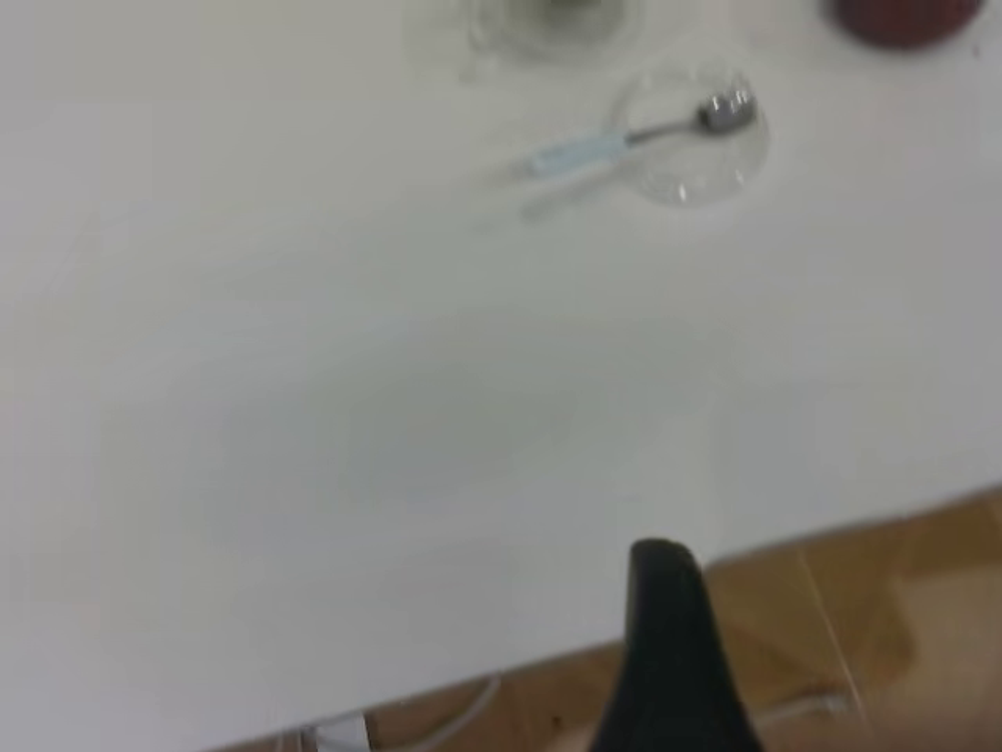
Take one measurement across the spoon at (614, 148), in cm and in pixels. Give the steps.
Physical size: about 13.0 cm
Edge pixels: (532, 175), (756, 104)
Size in pixels = sqrt((756 - 532)^2 + (175 - 104)^2) = 235 px
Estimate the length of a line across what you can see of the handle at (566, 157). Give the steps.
Physical size: about 5.6 cm
Edge pixels: (530, 168), (626, 141)
Size in pixels = sqrt((626 - 530)^2 + (168 - 141)^2) = 100 px
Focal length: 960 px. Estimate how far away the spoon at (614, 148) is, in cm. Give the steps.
Depth = focal length * physical size / size in pixels = 960 * 13.0 / 235 = 53.1 cm
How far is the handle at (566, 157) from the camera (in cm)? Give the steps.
Depth = focal length * physical size / size in pixels = 960 * 5.6 / 100 = 53.8 cm
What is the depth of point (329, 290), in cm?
51.0
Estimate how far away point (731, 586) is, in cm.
122.3
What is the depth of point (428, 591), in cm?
45.4
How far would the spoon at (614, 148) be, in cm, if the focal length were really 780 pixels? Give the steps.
Depth = focal length * physical size / size in pixels = 780 * 13.0 / 235 = 43.1 cm
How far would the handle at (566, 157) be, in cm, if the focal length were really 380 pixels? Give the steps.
Depth = focal length * physical size / size in pixels = 380 * 5.6 / 100 = 21.3 cm
